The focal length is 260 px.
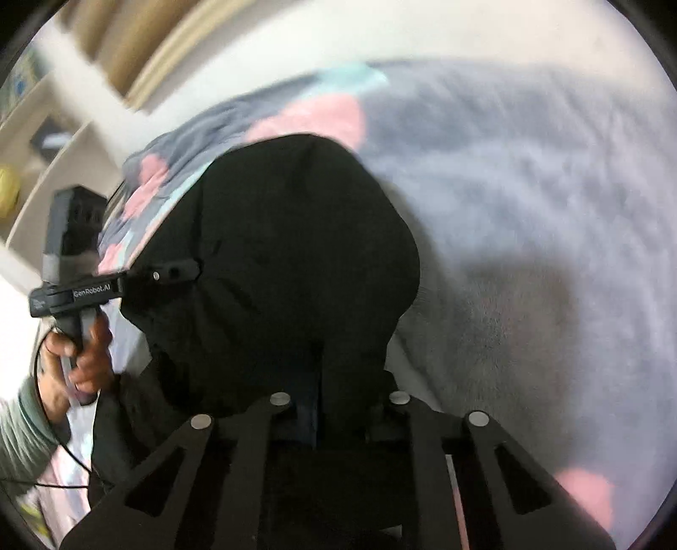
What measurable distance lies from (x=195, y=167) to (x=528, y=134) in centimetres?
61.4

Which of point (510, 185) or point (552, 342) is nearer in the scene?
point (552, 342)

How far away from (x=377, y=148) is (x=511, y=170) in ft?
0.485

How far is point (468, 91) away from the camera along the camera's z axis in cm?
21.2

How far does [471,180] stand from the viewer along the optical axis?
0.198 m

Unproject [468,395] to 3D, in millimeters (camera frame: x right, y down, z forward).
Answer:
(82, 71, 136)

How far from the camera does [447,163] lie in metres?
0.218

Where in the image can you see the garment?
(287, 253)

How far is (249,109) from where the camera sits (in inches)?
16.93

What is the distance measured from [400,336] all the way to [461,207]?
0.120 m

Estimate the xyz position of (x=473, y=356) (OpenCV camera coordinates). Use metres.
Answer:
(0.088, 0.048, 0.145)

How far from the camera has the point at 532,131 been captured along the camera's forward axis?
17.0 centimetres

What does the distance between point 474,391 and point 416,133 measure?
0.827ft

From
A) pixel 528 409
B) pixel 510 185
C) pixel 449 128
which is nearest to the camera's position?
pixel 528 409

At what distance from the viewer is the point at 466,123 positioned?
210 millimetres

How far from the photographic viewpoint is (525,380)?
0.403 ft

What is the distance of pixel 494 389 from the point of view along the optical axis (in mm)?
130

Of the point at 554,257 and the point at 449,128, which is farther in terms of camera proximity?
the point at 449,128

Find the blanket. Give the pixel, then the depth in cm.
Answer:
[528,211], 16.1 cm
